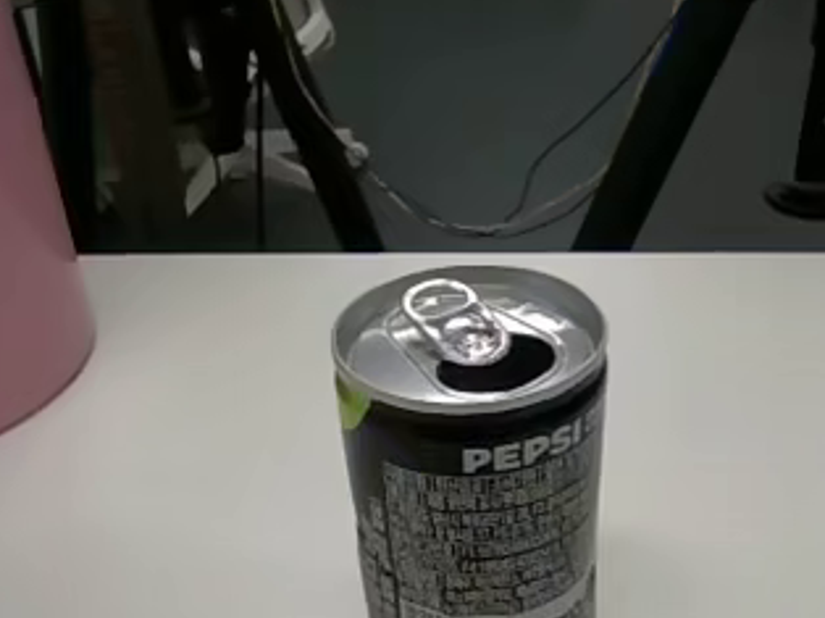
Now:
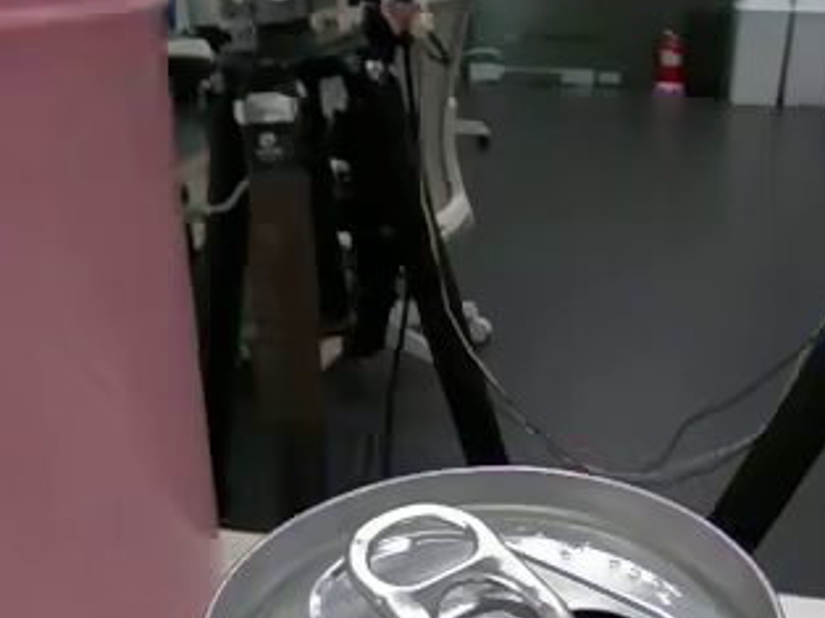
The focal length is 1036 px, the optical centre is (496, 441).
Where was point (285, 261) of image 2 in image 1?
[122, 34]
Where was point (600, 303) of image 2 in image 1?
[476, 118]
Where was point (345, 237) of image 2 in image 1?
[186, 19]
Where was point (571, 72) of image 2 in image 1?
out of view
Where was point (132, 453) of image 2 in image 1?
out of view
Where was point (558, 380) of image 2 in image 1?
[440, 197]
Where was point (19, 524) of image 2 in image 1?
out of view
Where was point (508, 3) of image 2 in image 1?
out of view
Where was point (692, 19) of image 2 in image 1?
out of view
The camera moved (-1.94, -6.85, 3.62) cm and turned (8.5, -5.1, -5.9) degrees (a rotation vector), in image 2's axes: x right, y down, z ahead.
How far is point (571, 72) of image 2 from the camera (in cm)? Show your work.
Same point in image 1: out of view, so can't triangulate
Estimated depth: about 665.1 cm
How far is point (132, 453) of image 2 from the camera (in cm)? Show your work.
Same point in image 1: out of view, so can't triangulate
Estimated depth: about 28.9 cm
